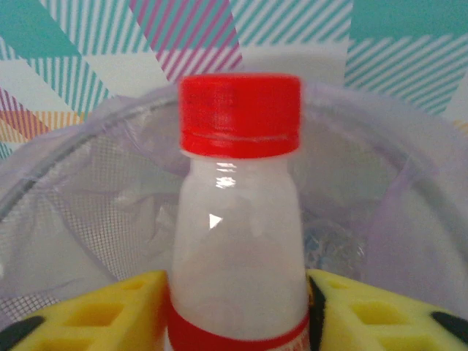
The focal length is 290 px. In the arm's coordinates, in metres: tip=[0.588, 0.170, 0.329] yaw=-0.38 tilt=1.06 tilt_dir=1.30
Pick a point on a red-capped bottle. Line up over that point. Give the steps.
Red-capped bottle: at (238, 234)
Spot straight below the gripper: (235, 284)
Gap right in the image ≈ 0.006 m
Gap up in the image ≈ 0.007 m
Image right, in the arm's axes = (cos(yaw), sin(yaw)) = (cos(-0.38), sin(-0.38)) = (0.929, -0.371)
Image up, in the arm's axes = (-sin(yaw), cos(yaw)) = (0.371, 0.929)
Move = gap right × image right + gap up × image up = 0.006 × (0.929, -0.371) + 0.007 × (0.371, 0.929) = (0.008, 0.004) m
Target = tip + move = (0.588, 0.170) + (0.008, 0.004) = (0.596, 0.174) m
Distance to move = √(0.008² + 0.004²) = 0.009 m
Lined up before moving (within 0.02 m)? 0.009 < 0.02, so yes
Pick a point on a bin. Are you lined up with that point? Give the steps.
Bin: at (66, 183)
Spot straight below the gripper: (235, 284)
Gap right in the image ≈ -0.124 m
Gap up in the image ≈ 0.082 m
Image right, in the arm's axes = (cos(yaw), sin(yaw)) = (cos(-0.38), sin(-0.38)) = (0.929, -0.371)
Image up, in the arm's axes = (-sin(yaw), cos(yaw)) = (0.371, 0.929)
Move = gap right × image right + gap up × image up = -0.124 × (0.929, -0.371) + 0.082 × (0.371, 0.929) = (-0.085, 0.122) m
Target = tip + move = (0.588, 0.170) + (-0.085, 0.122) = (0.503, 0.292) m
Distance to move = √((-0.085)² + 0.122²) = 0.149 m
Lined up (within 0.02 m)? 0.149 ≥ 0.02, so no
